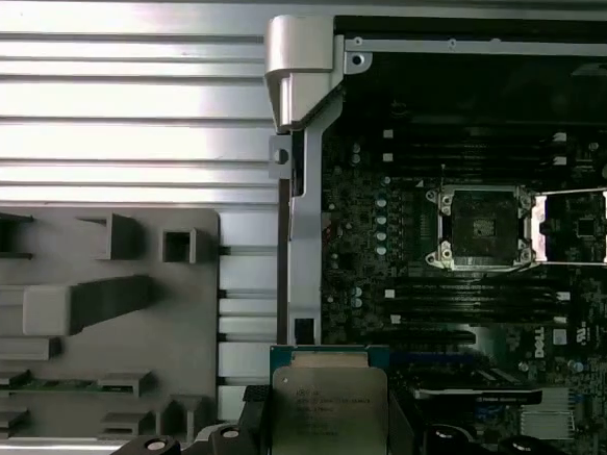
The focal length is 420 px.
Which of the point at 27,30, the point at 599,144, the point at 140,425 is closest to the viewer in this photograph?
the point at 140,425

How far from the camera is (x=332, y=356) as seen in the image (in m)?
0.15

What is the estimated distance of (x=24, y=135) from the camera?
38.8cm

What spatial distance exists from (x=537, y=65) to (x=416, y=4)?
0.20 meters

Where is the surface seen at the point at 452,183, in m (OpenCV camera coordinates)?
(0.130, -0.038, 0.363)

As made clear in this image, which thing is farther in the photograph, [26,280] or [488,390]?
[26,280]

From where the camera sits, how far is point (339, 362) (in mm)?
152

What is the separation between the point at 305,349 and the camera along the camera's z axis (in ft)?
0.51

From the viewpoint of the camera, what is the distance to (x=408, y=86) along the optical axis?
0.924 feet

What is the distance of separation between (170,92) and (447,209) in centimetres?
27.6

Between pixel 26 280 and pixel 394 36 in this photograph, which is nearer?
pixel 394 36

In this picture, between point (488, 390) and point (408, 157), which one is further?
point (408, 157)

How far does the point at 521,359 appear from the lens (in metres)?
0.35

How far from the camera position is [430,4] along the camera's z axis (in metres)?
0.40

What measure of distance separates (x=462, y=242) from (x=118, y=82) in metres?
0.35

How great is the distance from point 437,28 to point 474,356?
0.877 feet

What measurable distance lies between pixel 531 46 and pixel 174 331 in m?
0.34

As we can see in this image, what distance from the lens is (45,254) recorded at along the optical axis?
1.226 ft

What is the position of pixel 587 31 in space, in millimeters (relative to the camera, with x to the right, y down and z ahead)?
(148, -102, 216)

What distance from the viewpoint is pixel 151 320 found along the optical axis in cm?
37.0

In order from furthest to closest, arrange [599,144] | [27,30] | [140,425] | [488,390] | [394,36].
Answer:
[27,30] → [599,144] → [140,425] → [488,390] → [394,36]

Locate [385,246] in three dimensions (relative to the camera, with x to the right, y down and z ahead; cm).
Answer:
(7.1, 1.6, 35.9)

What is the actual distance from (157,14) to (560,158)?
0.39 m
